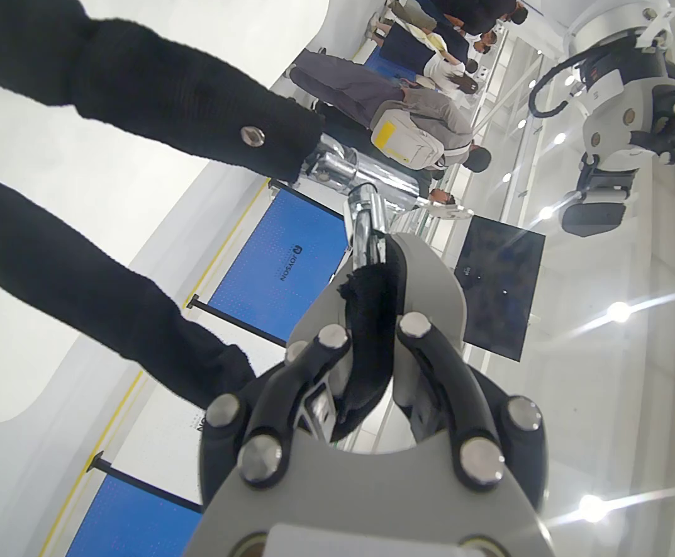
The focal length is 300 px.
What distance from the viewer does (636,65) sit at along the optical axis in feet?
0.560

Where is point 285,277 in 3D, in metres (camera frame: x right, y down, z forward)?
(-0.473, -0.015, 3.112)

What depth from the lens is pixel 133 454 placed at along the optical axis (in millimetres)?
2627

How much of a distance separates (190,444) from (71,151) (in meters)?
2.979

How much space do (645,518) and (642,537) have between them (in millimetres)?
118

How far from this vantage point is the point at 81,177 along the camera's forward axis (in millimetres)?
351

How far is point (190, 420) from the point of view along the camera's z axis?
9.008 feet

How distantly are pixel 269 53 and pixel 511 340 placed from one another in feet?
9.898

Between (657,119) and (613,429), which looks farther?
(613,429)

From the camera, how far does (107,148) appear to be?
0.363 meters

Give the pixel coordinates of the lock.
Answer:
(350, 170)

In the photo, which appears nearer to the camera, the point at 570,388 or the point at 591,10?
the point at 591,10

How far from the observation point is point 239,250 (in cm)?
310.3

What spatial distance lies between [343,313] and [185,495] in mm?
3303

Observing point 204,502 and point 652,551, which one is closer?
point 204,502

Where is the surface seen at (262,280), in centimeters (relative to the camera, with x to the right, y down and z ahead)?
(-69.2, 1.0, 308.0)

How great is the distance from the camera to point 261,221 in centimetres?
321.0

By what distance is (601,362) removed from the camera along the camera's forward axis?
97.11 inches
